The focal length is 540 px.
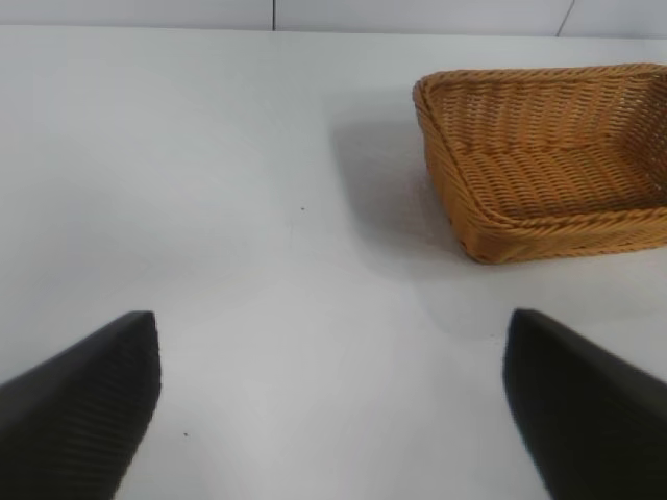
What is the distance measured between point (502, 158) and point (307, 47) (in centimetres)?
27.6

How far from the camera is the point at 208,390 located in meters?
0.375

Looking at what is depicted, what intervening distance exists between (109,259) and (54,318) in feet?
0.198

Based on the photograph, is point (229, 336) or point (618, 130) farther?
point (618, 130)

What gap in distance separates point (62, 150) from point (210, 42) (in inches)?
8.92

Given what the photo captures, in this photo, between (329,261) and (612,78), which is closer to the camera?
(329,261)

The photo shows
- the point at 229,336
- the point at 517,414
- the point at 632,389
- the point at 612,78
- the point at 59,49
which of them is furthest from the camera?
the point at 59,49

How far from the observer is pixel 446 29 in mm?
705

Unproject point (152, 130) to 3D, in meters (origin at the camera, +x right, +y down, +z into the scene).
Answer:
(-0.185, -0.104, 0.534)

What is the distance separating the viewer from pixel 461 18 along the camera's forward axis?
69.4 cm

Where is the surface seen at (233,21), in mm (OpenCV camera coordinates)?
(-129, -262, 659)

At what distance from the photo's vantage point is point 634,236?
450 millimetres

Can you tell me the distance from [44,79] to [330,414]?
0.457m

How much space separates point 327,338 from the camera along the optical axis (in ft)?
1.346

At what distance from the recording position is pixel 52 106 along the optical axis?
1.770ft

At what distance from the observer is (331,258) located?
1.502 ft

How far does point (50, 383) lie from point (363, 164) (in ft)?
1.528

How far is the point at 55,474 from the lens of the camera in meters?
0.081

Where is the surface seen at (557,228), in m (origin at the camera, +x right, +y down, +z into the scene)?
(0.155, -0.005, 0.386)

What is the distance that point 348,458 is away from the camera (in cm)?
35.6

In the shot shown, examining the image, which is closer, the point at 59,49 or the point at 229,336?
the point at 229,336

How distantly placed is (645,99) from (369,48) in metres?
0.311

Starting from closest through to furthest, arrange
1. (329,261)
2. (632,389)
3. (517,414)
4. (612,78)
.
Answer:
(632,389) < (517,414) < (329,261) < (612,78)
